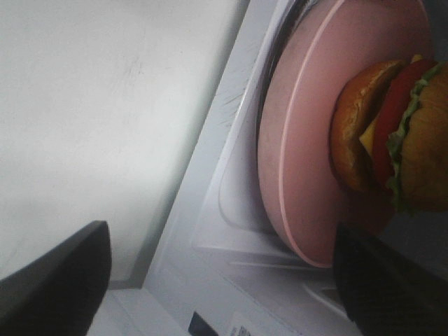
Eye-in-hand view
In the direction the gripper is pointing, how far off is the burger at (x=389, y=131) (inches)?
Around 5 in forward.
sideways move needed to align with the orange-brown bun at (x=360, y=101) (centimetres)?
Should be 10 cm right.
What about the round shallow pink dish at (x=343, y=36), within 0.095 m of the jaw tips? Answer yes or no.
No
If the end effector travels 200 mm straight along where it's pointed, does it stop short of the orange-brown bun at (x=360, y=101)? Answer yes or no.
No
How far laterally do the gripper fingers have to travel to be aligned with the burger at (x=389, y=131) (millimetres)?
About 110 mm right, I think.
